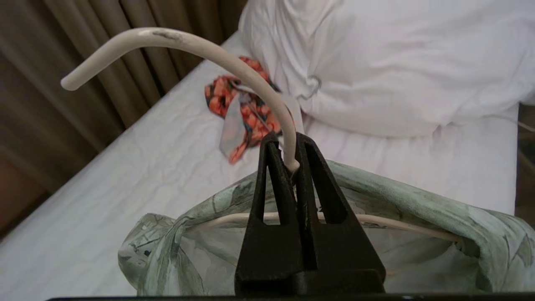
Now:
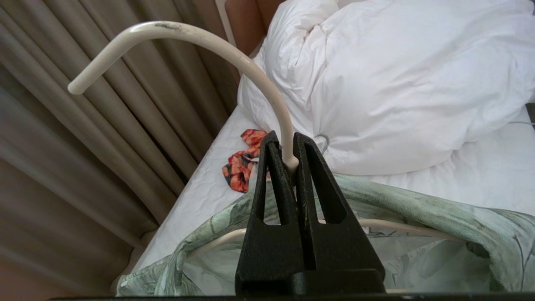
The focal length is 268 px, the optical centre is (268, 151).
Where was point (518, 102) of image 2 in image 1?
[517, 92]
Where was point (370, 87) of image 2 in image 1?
[379, 36]
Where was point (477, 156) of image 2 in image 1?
[457, 139]
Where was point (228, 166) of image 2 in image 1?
[211, 87]
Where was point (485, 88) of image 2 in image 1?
[491, 69]
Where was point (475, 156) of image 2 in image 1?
[455, 138]
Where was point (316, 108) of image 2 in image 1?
[318, 47]
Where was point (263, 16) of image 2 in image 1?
out of view
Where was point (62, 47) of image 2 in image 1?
out of view
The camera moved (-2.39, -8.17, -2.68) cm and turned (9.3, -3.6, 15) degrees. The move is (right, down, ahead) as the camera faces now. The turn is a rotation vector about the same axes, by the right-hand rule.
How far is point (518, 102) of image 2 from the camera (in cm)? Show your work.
Same point in image 1: (517, 92)
Lens distortion: small
Without the rotation = (517, 92) rotated by (-9.3, 3.6, -15) degrees = (519, 69)
Shift in y = 69 - 102 = -33 px
Pixels from centre = 69 - 151 = -82 px
Depth = (focal length * move down - pixels from centre * move ahead) / shift = (268 * (-8.17) - (-82) * (-2.68)) / (-33) = (-2189.56 - 219.76) / (-33) = -2409.32 / (-33) = 73.0 cm
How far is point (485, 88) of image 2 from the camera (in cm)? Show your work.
Same point in image 1: (491, 69)
Lens distortion: small
Without the rotation = (491, 69) rotated by (-9.3, 3.6, -15) degrees = (484, 55)
Shift in y = 55 - 88 = -33 px
Pixels from centre = 55 - 151 = -96 px
Depth = (focal length * move down - pixels from centre * move ahead) / shift = (268 * (-8.17) - (-96) * (-2.68)) / (-33) = (-2189.56 - 257.28) / (-33) = -2446.84 / (-33) = 74.1 cm
